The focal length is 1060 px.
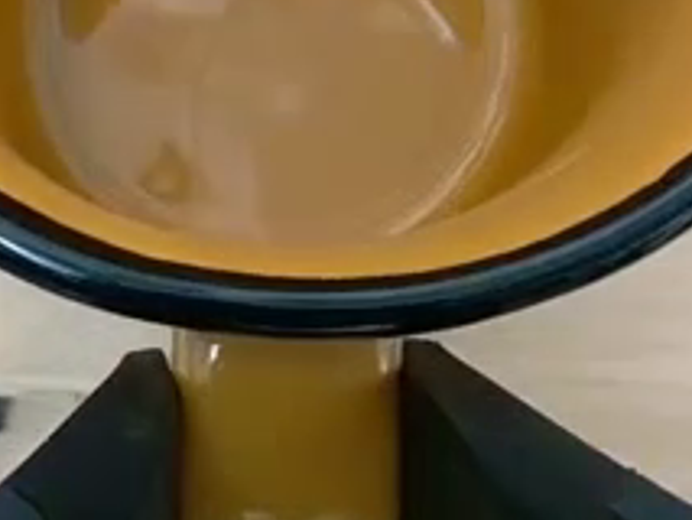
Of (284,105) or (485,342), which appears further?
(485,342)

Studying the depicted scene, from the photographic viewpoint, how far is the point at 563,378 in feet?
0.602

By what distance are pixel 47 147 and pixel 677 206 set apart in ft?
0.228

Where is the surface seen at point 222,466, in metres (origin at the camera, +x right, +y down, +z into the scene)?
(-0.011, 0.019, 0.096)

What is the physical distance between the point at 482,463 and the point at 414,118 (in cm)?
5.4

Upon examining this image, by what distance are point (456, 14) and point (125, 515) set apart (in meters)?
0.079

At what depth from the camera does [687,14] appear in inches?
4.07

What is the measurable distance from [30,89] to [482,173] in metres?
0.053

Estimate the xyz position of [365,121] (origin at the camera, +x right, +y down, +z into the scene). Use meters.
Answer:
(0.002, -0.016, 0.124)

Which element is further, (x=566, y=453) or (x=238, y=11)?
(x=238, y=11)

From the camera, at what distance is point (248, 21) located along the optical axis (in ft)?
0.407

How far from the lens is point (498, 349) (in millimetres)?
184

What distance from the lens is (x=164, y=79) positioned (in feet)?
0.402

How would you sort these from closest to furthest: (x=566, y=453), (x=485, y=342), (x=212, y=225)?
1. (x=566, y=453)
2. (x=212, y=225)
3. (x=485, y=342)

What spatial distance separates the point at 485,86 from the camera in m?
0.126

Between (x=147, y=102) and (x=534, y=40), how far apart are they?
4.5 cm

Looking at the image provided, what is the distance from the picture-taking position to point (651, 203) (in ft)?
0.262

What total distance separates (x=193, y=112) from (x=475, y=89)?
0.108ft

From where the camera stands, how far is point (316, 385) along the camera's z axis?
9.7 cm

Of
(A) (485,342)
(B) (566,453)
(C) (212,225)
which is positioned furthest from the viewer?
(A) (485,342)

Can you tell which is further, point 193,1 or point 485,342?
point 485,342

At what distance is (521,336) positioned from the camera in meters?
0.185

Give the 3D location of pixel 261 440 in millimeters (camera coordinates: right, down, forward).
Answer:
(-8, 16, 96)
